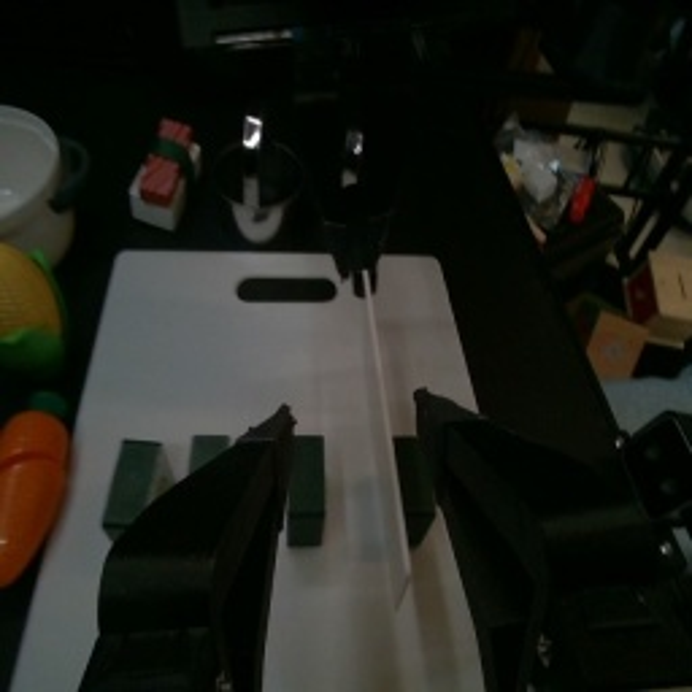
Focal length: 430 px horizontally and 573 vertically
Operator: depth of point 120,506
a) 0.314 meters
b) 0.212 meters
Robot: b
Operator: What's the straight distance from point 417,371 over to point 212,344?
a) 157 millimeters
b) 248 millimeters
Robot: a
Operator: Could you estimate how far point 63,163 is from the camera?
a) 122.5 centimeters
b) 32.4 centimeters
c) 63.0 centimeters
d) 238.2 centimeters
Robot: b
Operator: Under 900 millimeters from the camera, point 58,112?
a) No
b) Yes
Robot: b
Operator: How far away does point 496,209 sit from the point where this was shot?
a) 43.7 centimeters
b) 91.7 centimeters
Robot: a
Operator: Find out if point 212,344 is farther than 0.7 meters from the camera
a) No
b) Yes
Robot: a
